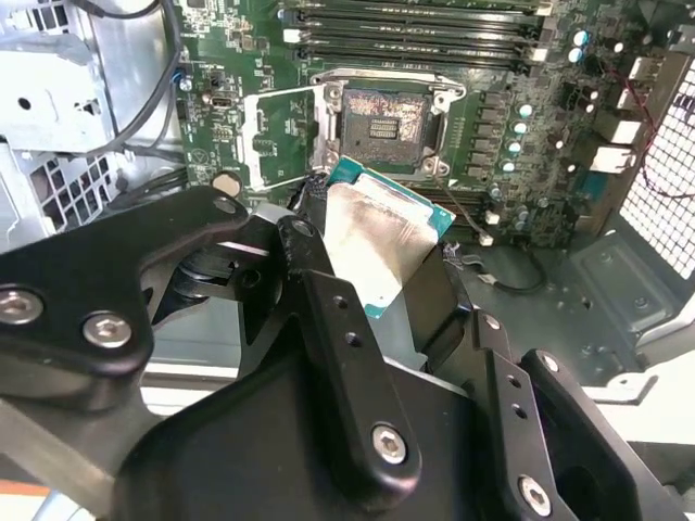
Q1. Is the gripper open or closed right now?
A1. It is partly closed, with its fingers gripping a chip.

Q2. distance from camera to the surface at (569, 137) (millimetres)?
A2. 300

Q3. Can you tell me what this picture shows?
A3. A black gripper holds a green-edged computer chip with a metal top near an open processor socket on a circuit board inside a metal computer case.

Q4. how much deeper in the frame is the surface at (329, 29) than the surface at (364, 428)
Give it in millimetres.
A4. 200

Q5. Looking at this photo, what's the depth of the green motherboard at pixel (510, 175) (millimetres)?
A5. 317

